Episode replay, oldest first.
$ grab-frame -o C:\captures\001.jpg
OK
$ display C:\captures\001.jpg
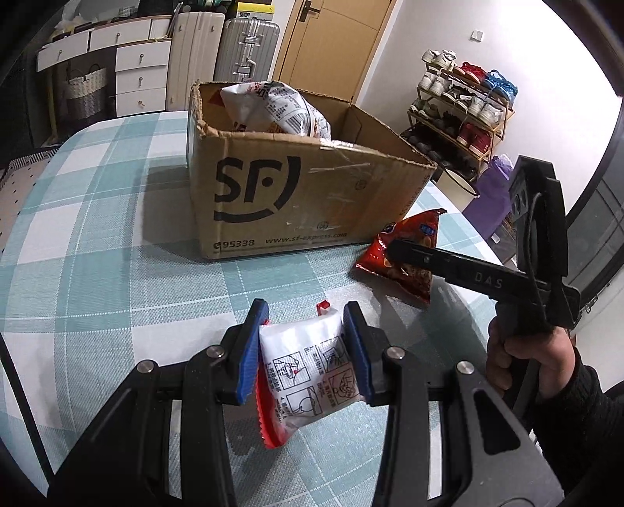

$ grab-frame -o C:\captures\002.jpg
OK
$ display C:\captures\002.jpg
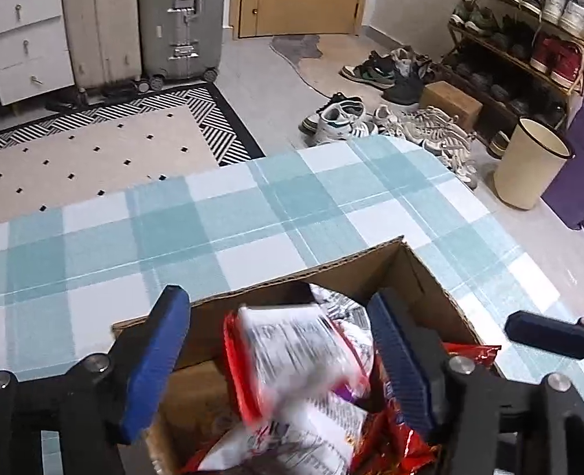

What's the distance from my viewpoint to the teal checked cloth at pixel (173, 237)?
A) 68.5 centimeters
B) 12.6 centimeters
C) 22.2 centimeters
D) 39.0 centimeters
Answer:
D
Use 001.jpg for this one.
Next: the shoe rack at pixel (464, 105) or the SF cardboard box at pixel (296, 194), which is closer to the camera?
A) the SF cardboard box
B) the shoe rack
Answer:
A
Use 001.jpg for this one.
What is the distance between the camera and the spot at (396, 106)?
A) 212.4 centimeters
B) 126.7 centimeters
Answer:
A
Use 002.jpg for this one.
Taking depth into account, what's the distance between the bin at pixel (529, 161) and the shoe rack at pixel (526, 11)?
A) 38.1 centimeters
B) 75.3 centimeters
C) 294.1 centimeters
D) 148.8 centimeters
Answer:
B
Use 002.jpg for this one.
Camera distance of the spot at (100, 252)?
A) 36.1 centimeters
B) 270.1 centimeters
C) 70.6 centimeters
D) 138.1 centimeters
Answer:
A
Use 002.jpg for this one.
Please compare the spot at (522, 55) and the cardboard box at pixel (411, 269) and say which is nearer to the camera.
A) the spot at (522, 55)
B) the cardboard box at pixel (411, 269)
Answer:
B
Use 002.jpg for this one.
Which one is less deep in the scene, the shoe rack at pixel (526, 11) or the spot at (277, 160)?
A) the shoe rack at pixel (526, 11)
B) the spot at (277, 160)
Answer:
B
